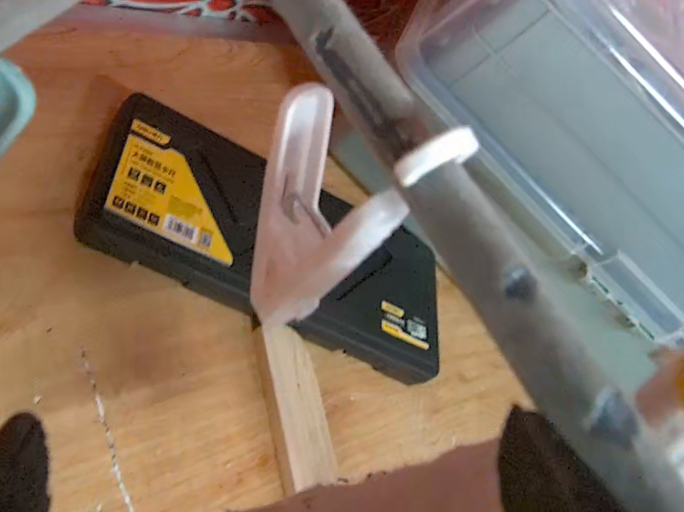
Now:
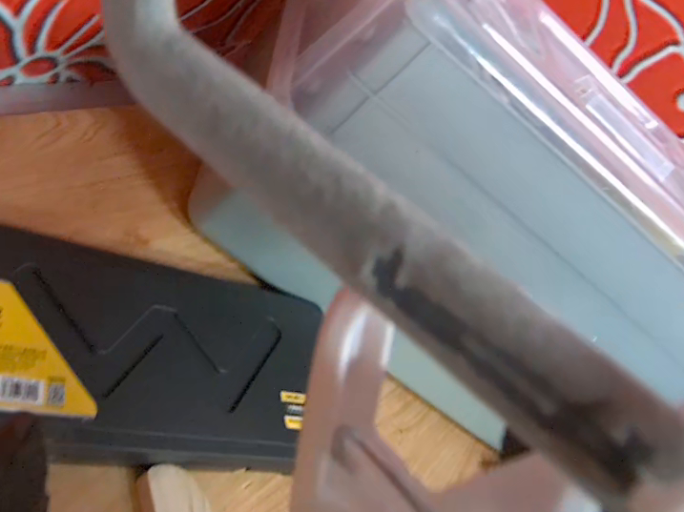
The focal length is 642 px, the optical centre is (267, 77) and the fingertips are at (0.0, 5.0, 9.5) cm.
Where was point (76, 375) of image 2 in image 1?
[221, 232]
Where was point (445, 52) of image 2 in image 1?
[564, 21]
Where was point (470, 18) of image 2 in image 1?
out of view
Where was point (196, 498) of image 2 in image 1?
[299, 350]
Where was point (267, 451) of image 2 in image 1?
[361, 340]
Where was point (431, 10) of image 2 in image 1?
out of view
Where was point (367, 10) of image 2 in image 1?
out of view
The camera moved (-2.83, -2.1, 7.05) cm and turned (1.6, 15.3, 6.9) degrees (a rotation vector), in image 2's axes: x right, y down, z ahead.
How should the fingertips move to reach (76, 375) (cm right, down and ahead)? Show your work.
In image 1: (221, 232)
Lens distortion: small
With the camera's turn undone = (221, 232) rotated by (-1.6, -15.3, -6.9) degrees = (62, 275)
Disparity in y = 275 − 375 = -100 px
Pixels from centre = 275 − 77 = 198 px
Depth = (focal length × move down − pixels from centre × move ahead) ÷ disparity = (642 × (-2.1) − 198 × 7.05) ÷ (-100) = (-1348.2 − 1395.9) ÷ (-100) = -2744.1 ÷ (-100) = 27.4 cm
Right of the camera ≈ -8.2 cm
Down from the camera ≈ 12.0 cm
From the fingertips = (right, down, depth) − fingertips = (-8.2, 12.0, 27.4) − (0.0, 5.0, 9.5) = (-8.2, 7.0, 17.9) cm
Would closing now pinch that exact spot? no
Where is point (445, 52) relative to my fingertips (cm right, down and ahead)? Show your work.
In image 1: (564, 21)
Lens distortion: small
With the camera's turn undone = (564, 21) rotated by (-1.6, -15.3, -6.9) degrees = (368, 20)
Disparity in x = 368 − 445 = -77 px
Pixels from centre = 368 − 267 = 101 px
Depth = (focal length × move right − pixels from centre × move ahead) ÷ disparity = (642 × (-2.83) − 101 × 7.05) ÷ (-77) = (-1816.86 − 712.05) ÷ (-77) = -2528.91 ÷ (-77) = 32.8 cm
Right of the camera = (x − centre x) × depth ÷ focal length = (445 − 267) × 32.8 ÷ 642 = 9.1 cm
Down from the camera = (y − centre y) × depth ÷ focal length = (52 − 77) × 32.8 ÷ 642 = -1.3 cm
From the fingertips = (right, down, depth) − fingertips = (9.1, -1.3, 32.8) − (0.0, 5.0, 9.5) = (9.1, -6.3, 23.3) cm
Would closing now pinch that exact spot? no
